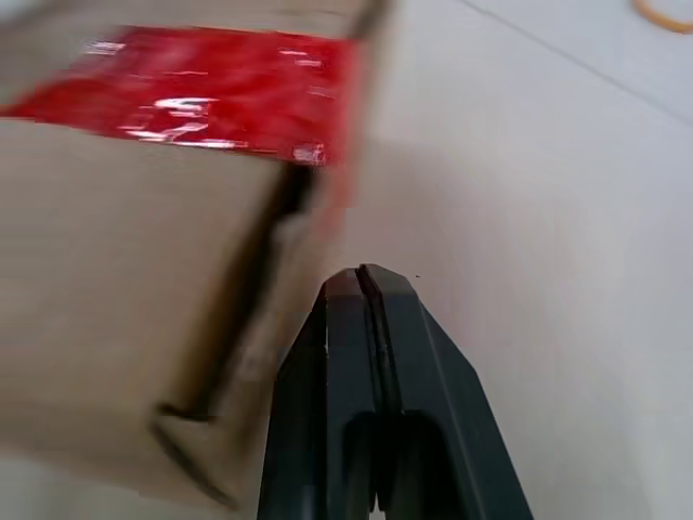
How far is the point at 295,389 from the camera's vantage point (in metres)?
0.061

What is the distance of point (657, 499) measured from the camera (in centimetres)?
10.3

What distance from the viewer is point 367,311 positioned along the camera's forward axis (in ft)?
0.233

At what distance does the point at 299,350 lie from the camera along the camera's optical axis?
67mm

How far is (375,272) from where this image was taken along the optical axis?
0.084 meters

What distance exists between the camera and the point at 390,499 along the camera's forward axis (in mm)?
63

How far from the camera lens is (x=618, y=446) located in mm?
111

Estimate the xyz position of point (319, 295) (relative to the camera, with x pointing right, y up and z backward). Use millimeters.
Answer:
(-4, -7, -77)

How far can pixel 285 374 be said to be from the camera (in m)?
0.063

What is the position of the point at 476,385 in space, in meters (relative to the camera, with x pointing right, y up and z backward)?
(0.020, -0.019, -0.063)

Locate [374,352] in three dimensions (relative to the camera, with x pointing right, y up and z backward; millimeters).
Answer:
(5, -14, -64)

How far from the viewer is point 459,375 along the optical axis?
63 mm
